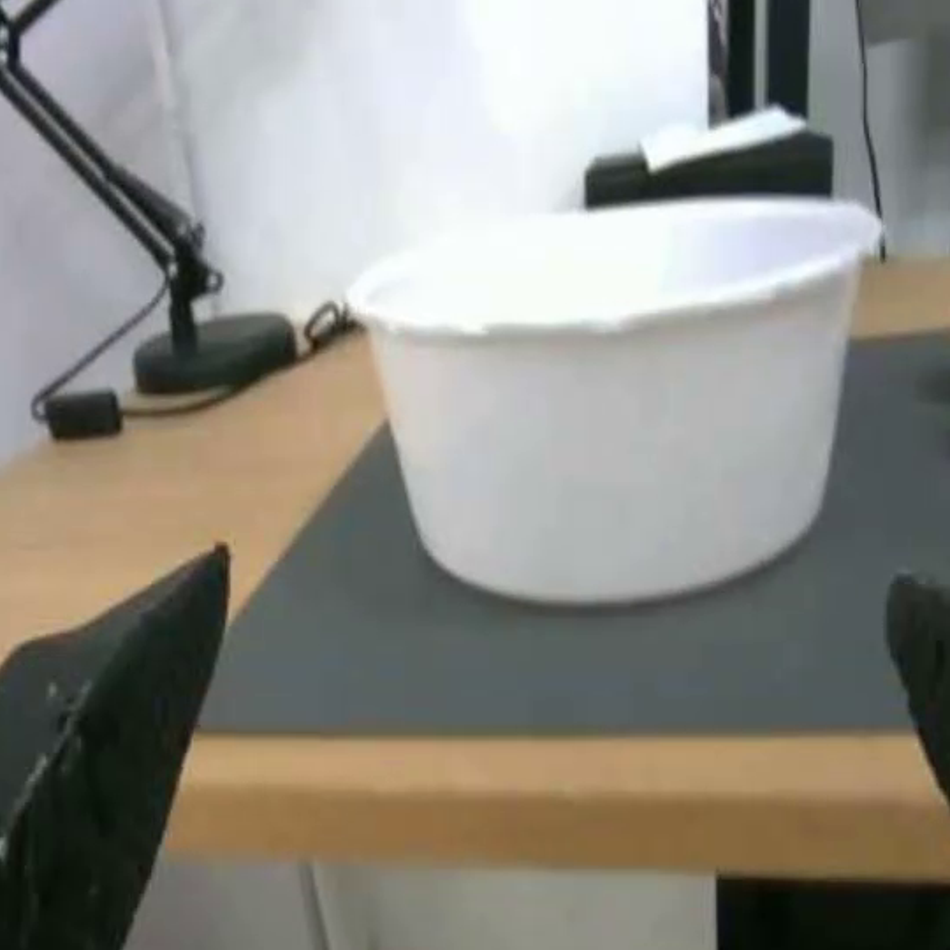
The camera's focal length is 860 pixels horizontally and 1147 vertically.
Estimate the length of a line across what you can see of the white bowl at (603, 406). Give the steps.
Actual size: about 17.7 cm
Edge pixels: (392, 428), (840, 382)
Apparent size = sqrt((840 - 392)^2 + (428 - 382)^2) = 450 px
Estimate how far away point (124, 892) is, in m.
0.100
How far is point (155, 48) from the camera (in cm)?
87.0
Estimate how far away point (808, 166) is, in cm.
68.5
